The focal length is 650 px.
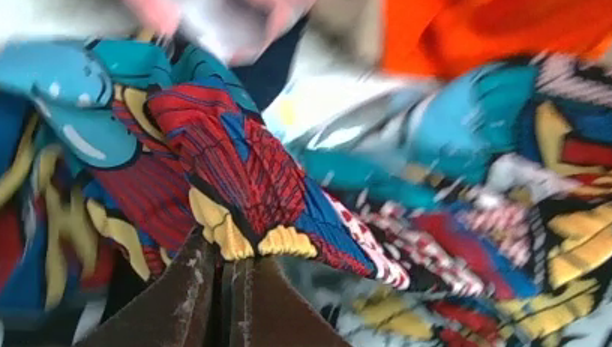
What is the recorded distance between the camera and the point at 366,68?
0.36 m

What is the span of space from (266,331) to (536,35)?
0.34 m

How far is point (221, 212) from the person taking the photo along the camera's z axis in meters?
0.14

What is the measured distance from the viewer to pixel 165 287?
10.1 centimetres

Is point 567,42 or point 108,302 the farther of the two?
point 567,42

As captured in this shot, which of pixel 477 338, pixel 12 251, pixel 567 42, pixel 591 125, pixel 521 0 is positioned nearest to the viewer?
pixel 12 251

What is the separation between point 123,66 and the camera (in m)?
0.17

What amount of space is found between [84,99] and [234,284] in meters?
0.09

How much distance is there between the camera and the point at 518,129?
12.31 inches

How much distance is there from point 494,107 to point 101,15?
19.5 cm

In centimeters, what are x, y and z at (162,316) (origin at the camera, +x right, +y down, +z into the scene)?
(-2.0, 2.0, 8.9)

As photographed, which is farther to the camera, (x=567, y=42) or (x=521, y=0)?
(x=567, y=42)

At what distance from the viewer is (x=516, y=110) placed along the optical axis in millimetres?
319

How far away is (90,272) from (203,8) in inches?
4.88

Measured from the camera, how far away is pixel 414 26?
1.141 feet

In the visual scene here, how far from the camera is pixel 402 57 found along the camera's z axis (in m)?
0.35

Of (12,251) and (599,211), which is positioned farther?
(599,211)

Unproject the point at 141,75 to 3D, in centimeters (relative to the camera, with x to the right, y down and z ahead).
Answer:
(-4.3, -2.6, 16.7)

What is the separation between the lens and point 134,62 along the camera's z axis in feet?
0.56

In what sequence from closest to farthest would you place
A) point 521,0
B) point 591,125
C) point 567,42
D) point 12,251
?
point 12,251 < point 591,125 < point 521,0 < point 567,42

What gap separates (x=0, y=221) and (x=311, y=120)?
0.531 feet

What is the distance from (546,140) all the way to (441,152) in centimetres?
4.7

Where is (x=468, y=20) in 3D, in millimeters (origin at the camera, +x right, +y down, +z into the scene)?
(91, -86, 368)
